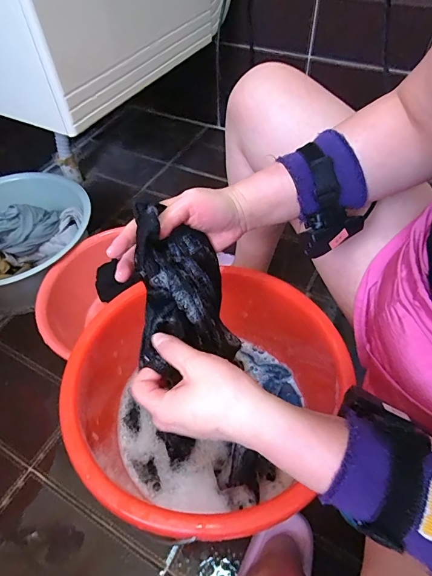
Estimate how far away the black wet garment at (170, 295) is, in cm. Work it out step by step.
Opposite edges: (135, 212), (181, 377)
Real size ~ 17.9 cm
Apparent size = sqrt((181 - 135)**2 + (377 - 212)**2) = 171 px
Focal length ~ 370 px
Depth = focal length * real size / apparent size = 370 * 17.9 / 171 = 38.7 cm
